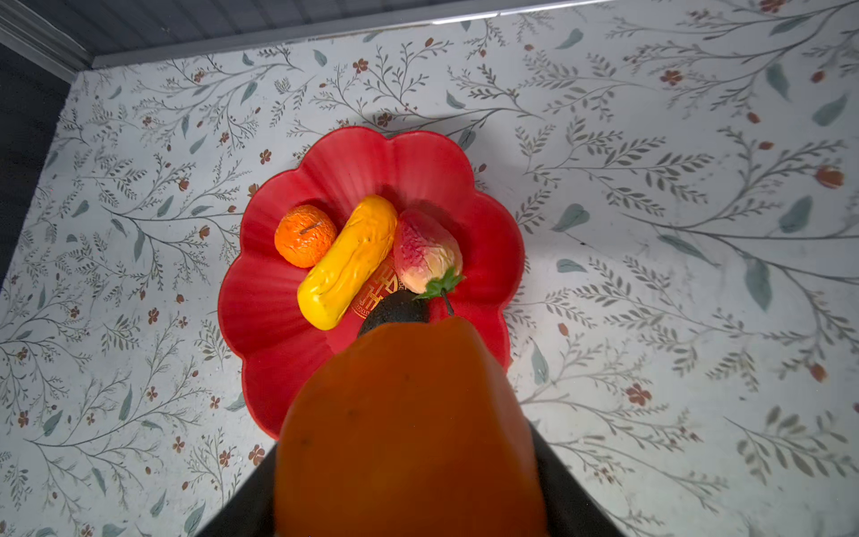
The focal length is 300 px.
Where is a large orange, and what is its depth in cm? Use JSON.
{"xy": [305, 233], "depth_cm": 25.0}
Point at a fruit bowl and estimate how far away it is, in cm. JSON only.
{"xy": [413, 168], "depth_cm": 26.1}
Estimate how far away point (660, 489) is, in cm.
20.7
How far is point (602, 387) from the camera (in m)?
0.227
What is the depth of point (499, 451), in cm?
6.3
